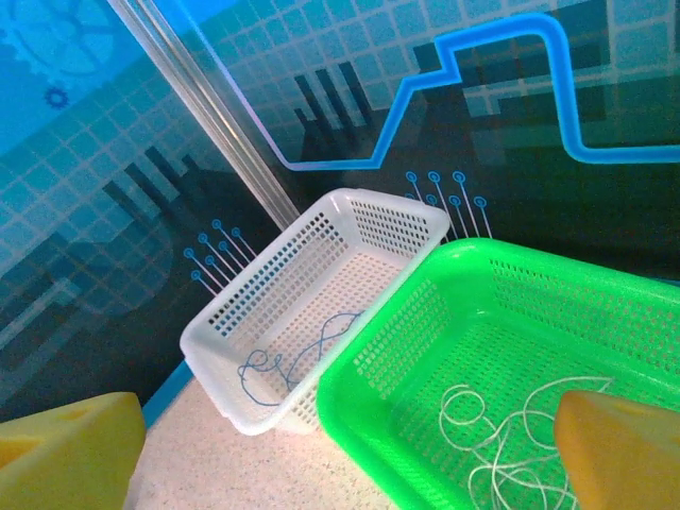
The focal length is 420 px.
Q: how far is the spot at (527,380) from the white basket at (228,356) in real life
Roughly is fine.
A: 408 millimetres
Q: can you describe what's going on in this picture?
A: two plastic baskets with holes in their sides sit next to each other on a pale speckled surface, a white one holding a blue string and a bright green one holding a whitish string. behind them are dark and blue panels printed with gears, factory shapes and circuit-like lines, with a metal post in the corner. the tips of a yellowish gripper poke in at the bottom left and right.
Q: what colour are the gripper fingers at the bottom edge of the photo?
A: they're yellow, with the right one looking more orange.
Q: The spot at (515,103) or the white basket at (228,356), which one's closer?
A: The spot at (515,103)
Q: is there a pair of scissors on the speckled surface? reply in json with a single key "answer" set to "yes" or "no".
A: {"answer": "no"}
Q: closest to cam between the spot at (31,462) and the spot at (69,194)?
A: The spot at (31,462)
Q: Please estimate how far the spot at (69,194) lies from the spot at (31,462). Roughly is fine.
A: 648 millimetres
